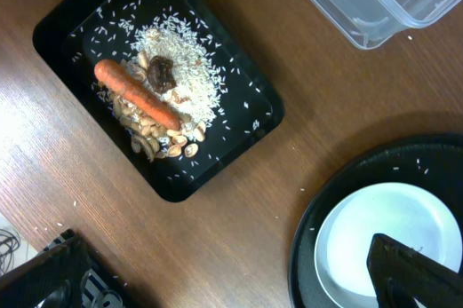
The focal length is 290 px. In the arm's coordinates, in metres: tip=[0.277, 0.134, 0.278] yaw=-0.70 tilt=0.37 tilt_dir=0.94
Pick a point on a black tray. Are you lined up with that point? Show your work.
Black tray: pixel (63, 34)
Spot straight below the gripper: (236, 157)
Offset right in the picture ≈ -0.221 m
Offset up in the picture ≈ 0.155 m
Picture right, in the arm's axes = (cos(yaw), sin(yaw)) = (cos(-0.70), sin(-0.70)) = (0.765, -0.644)
Picture up, in the arm's axes = (-sin(yaw), cos(yaw)) = (0.644, 0.765)
Move = offset right · picture right + offset up · picture up = -0.221 · (0.765, -0.644) + 0.155 · (0.644, 0.765) = (-0.069, 0.261) m
New position = tip + move = (0.277, 0.134) + (-0.069, 0.261) = (0.208, 0.395) m
Length of the move = √((-0.069)² + 0.261²) = 0.270 m
Lined up (within 0.02 m)? 0.270 ≥ 0.02, so no
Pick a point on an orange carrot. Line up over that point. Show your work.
Orange carrot: pixel (112, 75)
Spot straight below the gripper: (236, 157)
Offset right in the picture ≈ -0.147 m
Offset up in the picture ≈ 0.098 m
Picture right, in the arm's axes = (cos(yaw), sin(yaw)) = (cos(-0.70), sin(-0.70)) = (0.765, -0.644)
Picture up, in the arm's axes = (-sin(yaw), cos(yaw)) = (0.644, 0.765)
Move = offset right · picture right + offset up · picture up = -0.147 · (0.765, -0.644) + 0.098 · (0.644, 0.765) = (-0.049, 0.170) m
New position = tip + move = (0.277, 0.134) + (-0.049, 0.170) = (0.228, 0.304) m
Length of the move = √((-0.049)² + 0.170²) = 0.177 m
Already lined up (within 0.02 m)? 0.177 ≥ 0.02, so no
